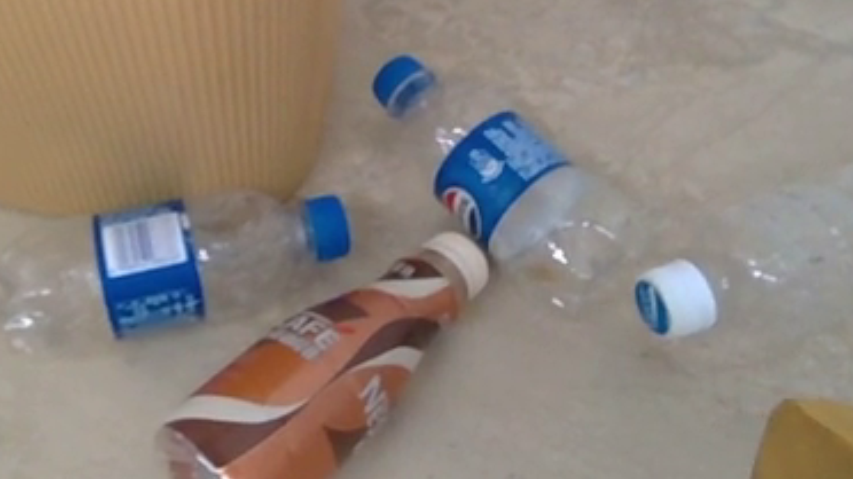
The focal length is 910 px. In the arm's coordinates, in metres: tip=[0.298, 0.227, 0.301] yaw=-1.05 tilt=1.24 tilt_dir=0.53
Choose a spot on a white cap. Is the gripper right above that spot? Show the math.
White cap: at (675, 294)
Going straight down, the gripper lands: below the image
Gap right in the image ≈ 0.148 m
Gap up in the image ≈ 0.170 m
Image right, in the arm's axes = (cos(yaw), sin(yaw)) = (cos(-1.05), sin(-1.05)) = (0.498, -0.867)
Image up, in the arm's axes = (-sin(yaw), cos(yaw)) = (0.867, 0.498)
Move = gap right · image right + gap up · image up = 0.148 · (0.498, -0.867) + 0.170 · (0.867, 0.498) = (0.221, -0.044) m
Target = tip + move = (0.298, 0.227) + (0.221, -0.044) = (0.519, 0.183) m
Length of the move = √(0.221² + (-0.044)²) = 0.225 m
Lined up (within 0.02 m)? 0.225 ≥ 0.02, so no
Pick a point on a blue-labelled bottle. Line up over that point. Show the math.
Blue-labelled bottle: at (558, 223)
Going straight down, the gripper lands: below the image
Gap right in the image ≈ 0.102 m
Gap up in the image ≈ 0.198 m
Image right, in the arm's axes = (cos(yaw), sin(yaw)) = (cos(-1.05), sin(-1.05)) = (0.498, -0.867)
Image up, in the arm's axes = (-sin(yaw), cos(yaw)) = (0.867, 0.498)
Move = gap right · image right + gap up · image up = 0.102 · (0.498, -0.867) + 0.198 · (0.867, 0.498) = (0.222, 0.010) m
Target = tip + move = (0.298, 0.227) + (0.222, 0.010) = (0.520, 0.237) m
Length of the move = √(0.222² + 0.010²) = 0.222 m
Lined up already (within 0.02 m)? 0.222 ≥ 0.02, so no
